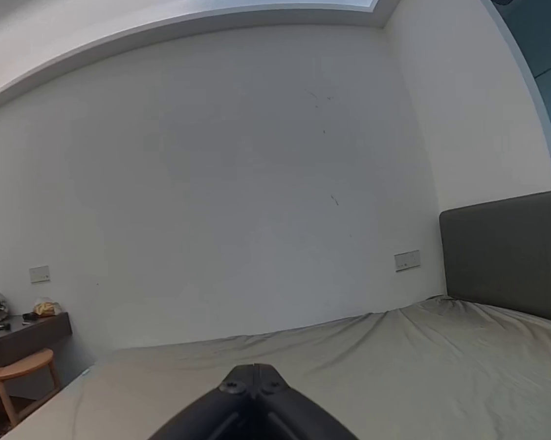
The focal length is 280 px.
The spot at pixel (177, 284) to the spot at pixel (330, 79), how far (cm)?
Straight-line distance, the spot at pixel (177, 284) to the spot at pixel (330, 79): 148 cm.

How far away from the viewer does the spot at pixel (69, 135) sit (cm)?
The camera sees the spot at pixel (69, 135) at a depth of 135 cm.

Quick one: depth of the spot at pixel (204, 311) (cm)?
The spot at pixel (204, 311) appears at a camera distance of 134 cm.

